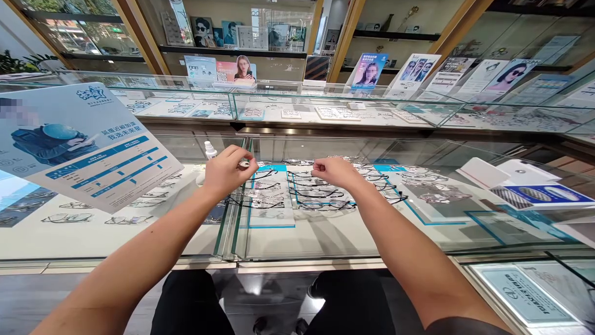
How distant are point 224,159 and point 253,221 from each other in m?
0.348

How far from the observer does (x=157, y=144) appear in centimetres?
33.8

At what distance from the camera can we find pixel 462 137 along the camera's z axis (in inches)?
76.64

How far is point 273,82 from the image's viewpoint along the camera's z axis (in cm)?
174.0

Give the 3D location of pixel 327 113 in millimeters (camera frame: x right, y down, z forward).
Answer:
(255, -648, 1439)

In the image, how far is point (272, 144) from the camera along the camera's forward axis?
1.539 m

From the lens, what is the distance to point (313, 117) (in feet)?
4.445

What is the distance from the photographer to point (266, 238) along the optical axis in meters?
0.490

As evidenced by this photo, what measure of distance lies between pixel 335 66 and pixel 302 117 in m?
1.137

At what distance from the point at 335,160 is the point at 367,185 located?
94 millimetres

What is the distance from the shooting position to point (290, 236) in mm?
512

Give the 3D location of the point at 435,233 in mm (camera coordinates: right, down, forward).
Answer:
(501, 327, 642)

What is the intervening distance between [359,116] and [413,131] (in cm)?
62.7

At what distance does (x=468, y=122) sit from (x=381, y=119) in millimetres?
905

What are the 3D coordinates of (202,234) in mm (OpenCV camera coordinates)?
(-311, 293, 455)

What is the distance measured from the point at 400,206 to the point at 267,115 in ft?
4.024

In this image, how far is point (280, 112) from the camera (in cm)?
135.9

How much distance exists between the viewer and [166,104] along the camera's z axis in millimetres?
1256
